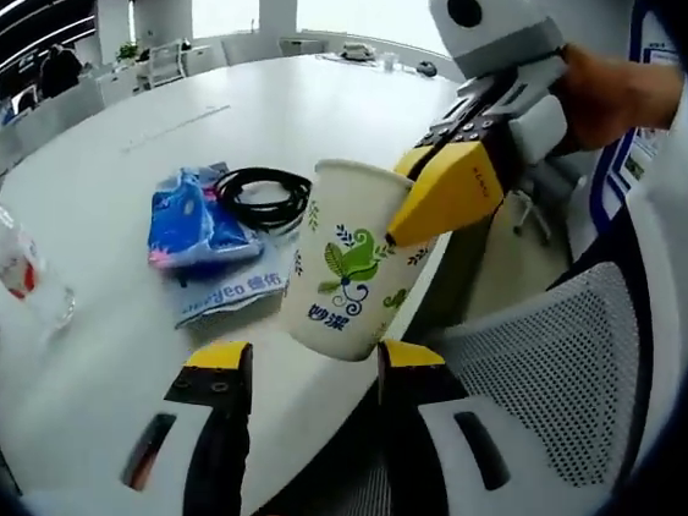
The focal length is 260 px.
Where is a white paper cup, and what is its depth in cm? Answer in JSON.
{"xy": [350, 281], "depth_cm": 9.8}
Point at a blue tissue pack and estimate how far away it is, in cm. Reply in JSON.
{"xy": [179, 239], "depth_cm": 22.6}
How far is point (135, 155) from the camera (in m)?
0.390
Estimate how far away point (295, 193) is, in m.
0.306
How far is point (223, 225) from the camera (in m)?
0.240
